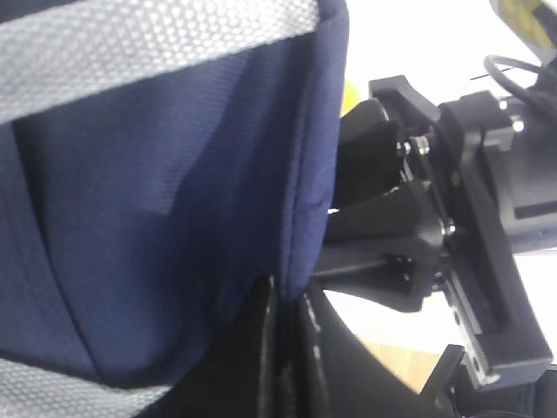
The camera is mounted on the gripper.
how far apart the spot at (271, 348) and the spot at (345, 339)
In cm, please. 1.5
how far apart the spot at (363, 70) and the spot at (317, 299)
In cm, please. 45.0
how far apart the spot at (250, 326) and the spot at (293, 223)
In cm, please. 2.5
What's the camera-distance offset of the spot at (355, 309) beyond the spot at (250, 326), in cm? 37.0
